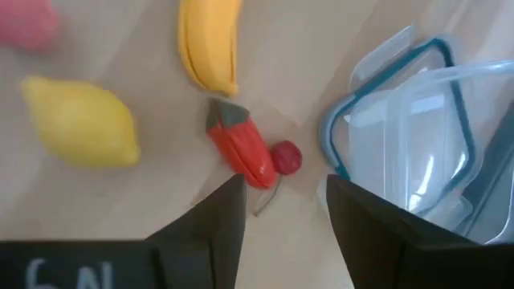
1. Which direction, left or right, aligns the end effector with the red pepper at 233,132?
Left.
2. Q: in the gripper frame, how should the end effector translate to align with the pink ball at 29,19?
119 millimetres to the left and 68 millimetres up.
3. What forward advance puts the fingertips level with the pink ball at 29,19?
40 millimetres.
